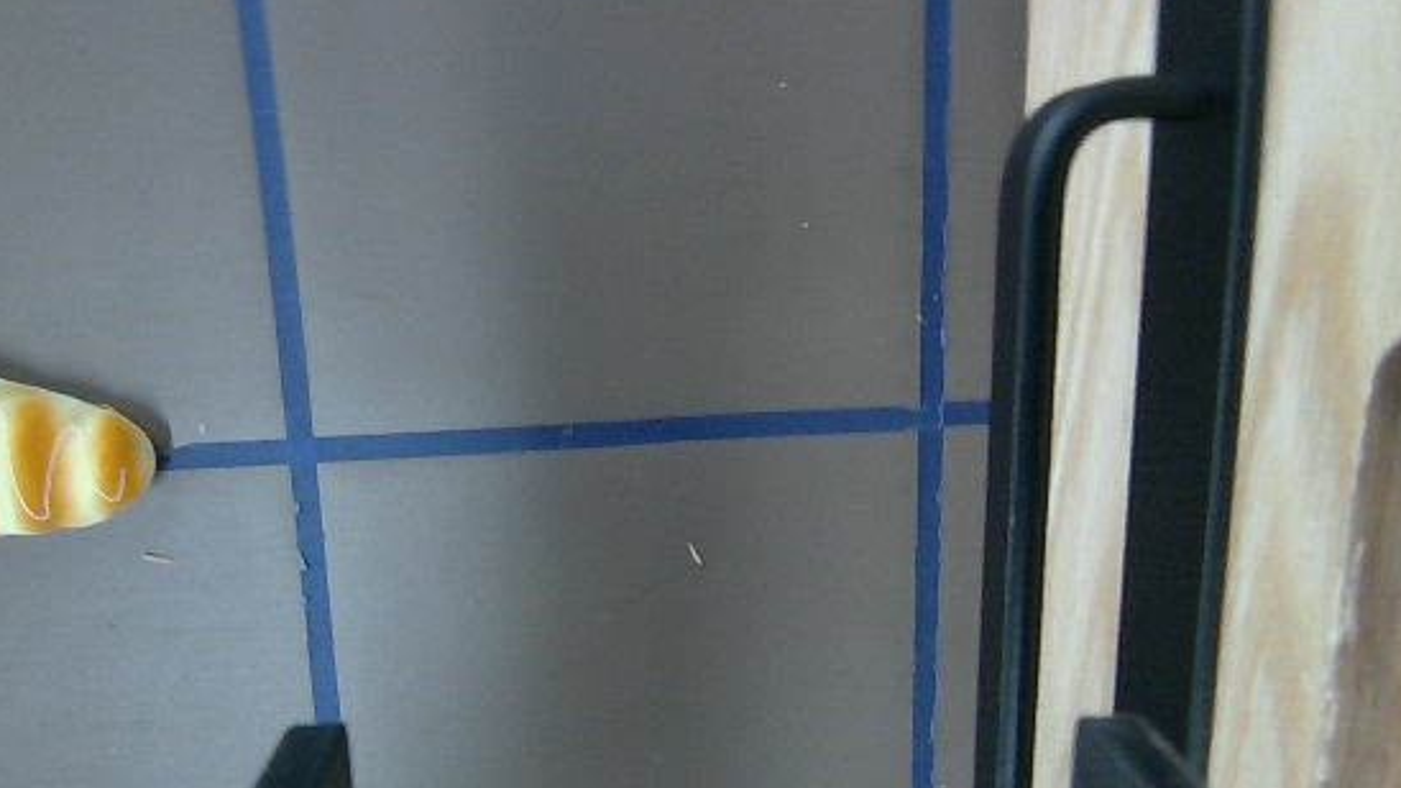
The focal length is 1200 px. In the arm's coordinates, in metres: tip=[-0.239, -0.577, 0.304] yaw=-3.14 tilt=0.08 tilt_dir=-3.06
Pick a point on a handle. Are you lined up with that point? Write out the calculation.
Handle: at (1202, 95)
Going straight down, the gripper lands at: (610, 406)
Gap right in the image ≈ 0.101 m
Gap up in the image ≈ 0.090 m
Image right, in the arm's axes = (cos(yaw), sin(yaw)) = (cos(-3.14), sin(-3.14)) = (-1.000, -0.002)
Image up, in the arm's axes = (-sin(yaw), cos(yaw)) = (0.002, -1.000)
Move = gap right · image right + gap up · image up = 0.101 · (-1.000, -0.002) + 0.090 · (0.002, -1.000) = (-0.101, -0.090) m
New position = tip + move = (-0.239, -0.577) + (-0.101, -0.090) = (-0.340, -0.667) m
Length of the move = √((-0.101)² + (-0.090)²) = 0.135 m
Lined up (within 0.02 m)? 0.135 ≥ 0.02, so no
